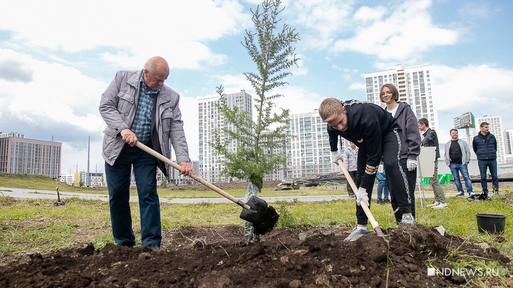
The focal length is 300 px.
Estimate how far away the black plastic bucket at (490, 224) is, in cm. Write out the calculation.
Opposite edges: (475, 215), (506, 217)
Physical span ≈ 37.7 cm
Apparent span = √((506 - 475)² + (217 - 215)²) = 31 px
Distance from the camera = focal length · physical span / apparent span = 300 · 37.7 / 31 = 364.8 cm
